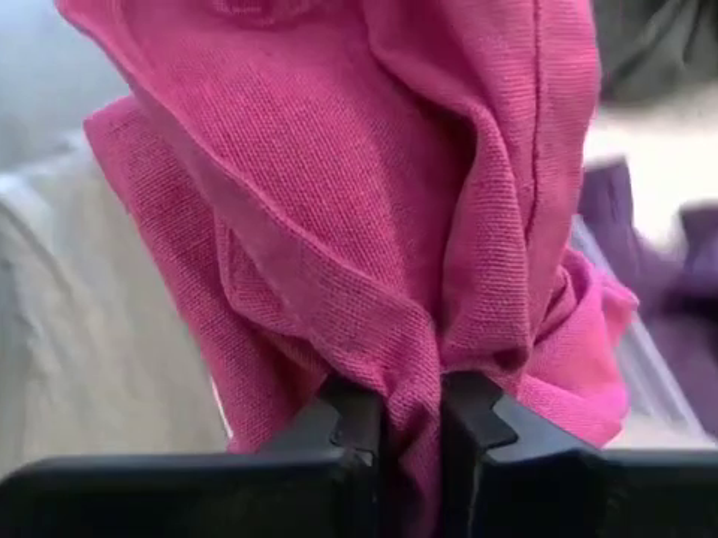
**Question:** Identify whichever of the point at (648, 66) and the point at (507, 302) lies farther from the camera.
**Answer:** The point at (648, 66).

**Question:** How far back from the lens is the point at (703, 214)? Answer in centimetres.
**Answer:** 34.2 centimetres.

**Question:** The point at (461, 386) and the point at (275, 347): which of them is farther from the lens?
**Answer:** The point at (275, 347).

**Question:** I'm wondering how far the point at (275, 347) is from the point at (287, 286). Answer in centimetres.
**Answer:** 2.1 centimetres.

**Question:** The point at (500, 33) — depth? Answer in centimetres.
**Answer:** 9.0 centimetres.

